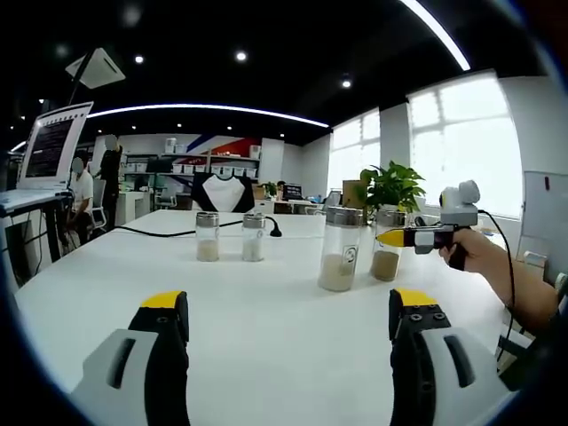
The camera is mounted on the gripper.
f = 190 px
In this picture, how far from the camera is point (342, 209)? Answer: 9.5 in
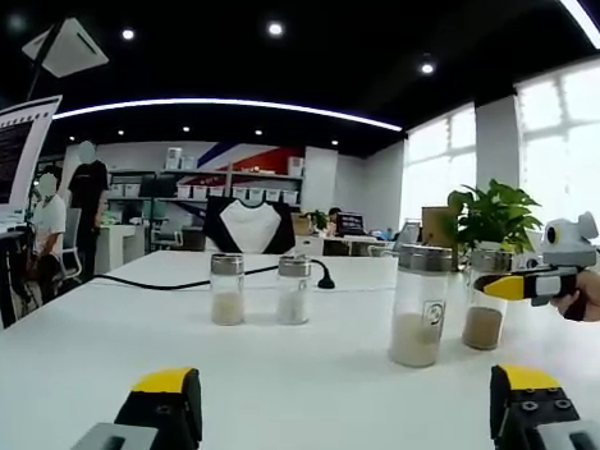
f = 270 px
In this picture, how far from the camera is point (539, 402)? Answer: 1.8 in
